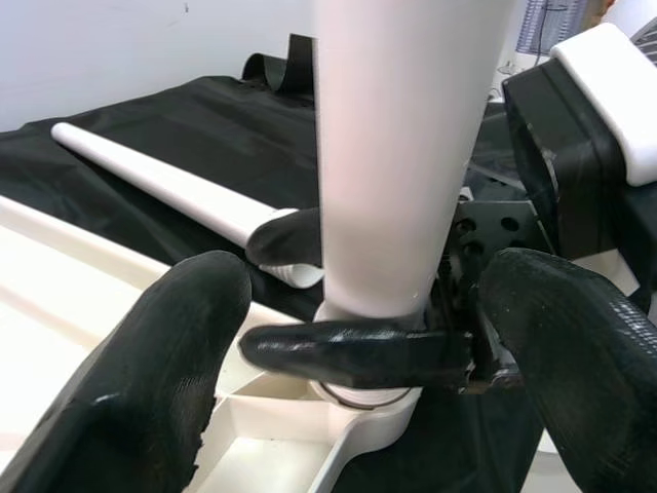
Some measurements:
How far away from the viewer does the point at column 624, row 458 sit? Give it in cm.
Around 5.9 centimeters
Estimate how far from the lens the point at column 454, row 273 is. Give it in cm.
Around 13.5 centimeters
For the log: distance between the point at column 631, row 305 and the point at column 454, row 273? Give it in cm.
Around 6.9 centimeters
Determine whether the point at column 631, row 305 is located at a distance greater than 4 centimeters from the camera. Reply YES or NO.
YES
How distant is the point at column 615, row 209 from the point at column 364, row 209? Give it in cm.
Around 5.9 centimeters
Say whether the point at column 615, row 209 is located less than 5 centimeters from the camera that shot this. Reply YES or NO.
NO
